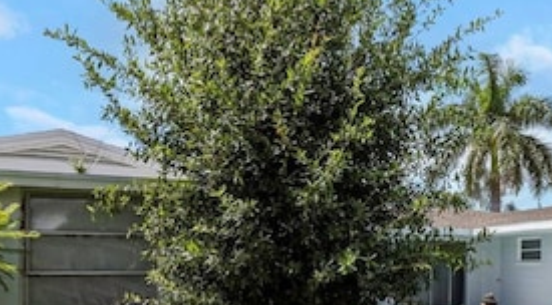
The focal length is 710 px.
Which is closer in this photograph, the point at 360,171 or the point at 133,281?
the point at 360,171

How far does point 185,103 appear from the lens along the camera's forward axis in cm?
649

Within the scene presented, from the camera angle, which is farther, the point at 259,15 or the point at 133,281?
the point at 133,281

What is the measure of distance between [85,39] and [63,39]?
0.65ft

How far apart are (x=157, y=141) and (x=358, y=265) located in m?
2.24

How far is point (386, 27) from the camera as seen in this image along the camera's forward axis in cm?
687

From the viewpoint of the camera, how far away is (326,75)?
21.7ft

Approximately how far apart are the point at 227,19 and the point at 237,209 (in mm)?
1789

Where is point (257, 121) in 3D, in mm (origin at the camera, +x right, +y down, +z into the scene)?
(-140, -272, 6342)

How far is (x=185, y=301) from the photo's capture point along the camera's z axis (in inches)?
264

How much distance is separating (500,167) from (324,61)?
21.1 metres

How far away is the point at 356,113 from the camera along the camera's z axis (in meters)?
6.40

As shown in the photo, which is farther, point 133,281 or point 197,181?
point 133,281

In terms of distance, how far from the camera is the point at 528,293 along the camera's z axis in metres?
18.4

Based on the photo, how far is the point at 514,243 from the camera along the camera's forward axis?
63.3ft

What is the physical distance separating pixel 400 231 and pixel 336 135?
4.07 ft

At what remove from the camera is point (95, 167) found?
8901 millimetres

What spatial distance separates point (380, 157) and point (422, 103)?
695 millimetres

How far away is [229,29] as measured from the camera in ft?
21.7

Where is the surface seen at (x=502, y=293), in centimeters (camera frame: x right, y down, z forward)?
(650, 406, 1954)

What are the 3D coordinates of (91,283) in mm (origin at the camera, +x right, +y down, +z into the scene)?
(-2163, 1577, 8867)
